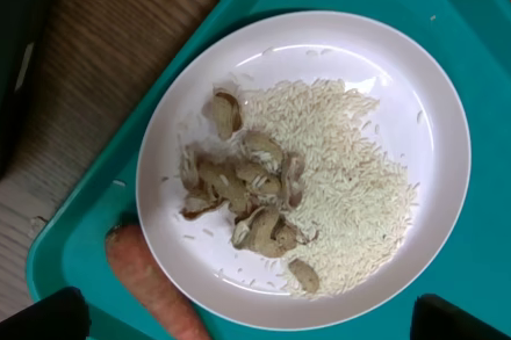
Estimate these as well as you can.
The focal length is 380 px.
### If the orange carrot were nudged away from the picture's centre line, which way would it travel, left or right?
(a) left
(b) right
a

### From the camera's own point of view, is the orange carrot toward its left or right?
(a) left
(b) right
a

